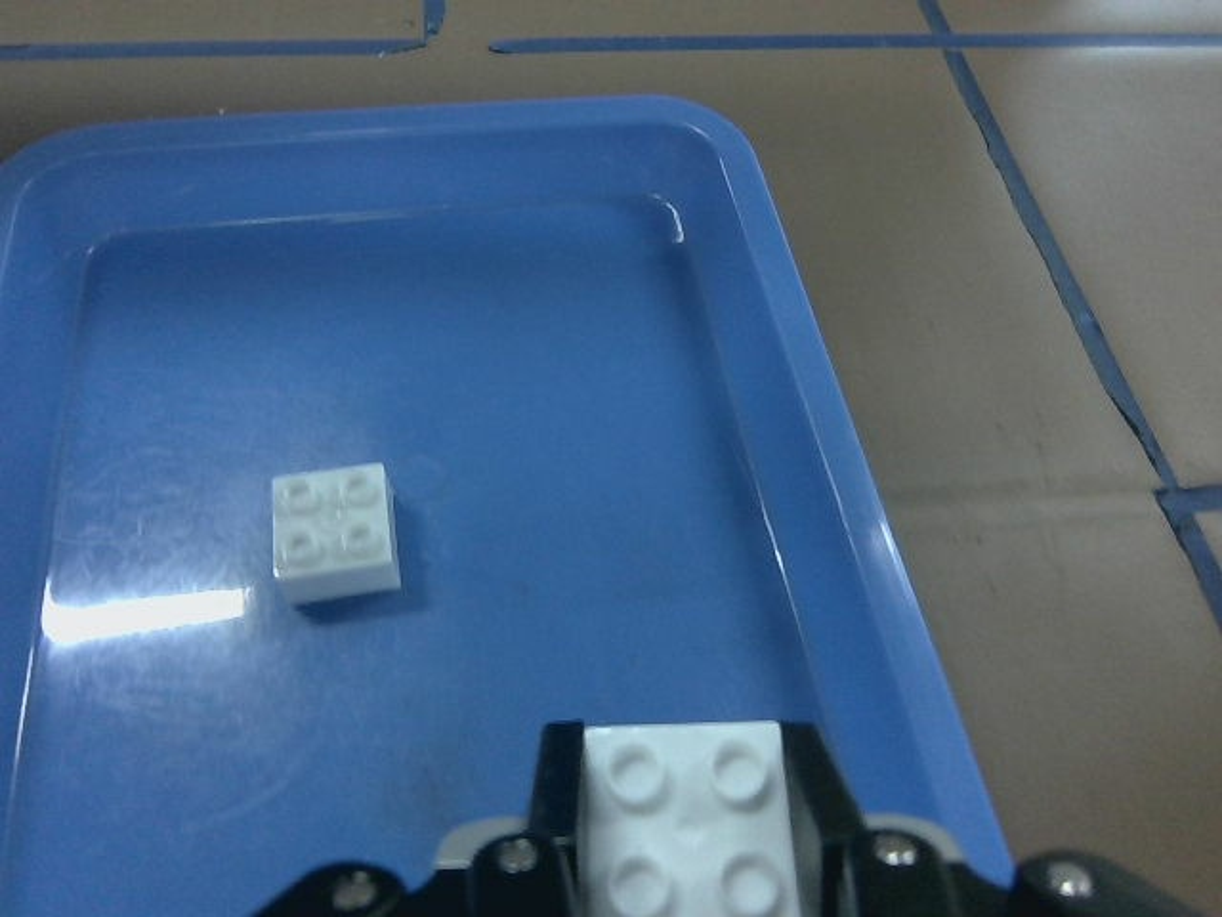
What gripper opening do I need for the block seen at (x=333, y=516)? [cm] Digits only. 3.3
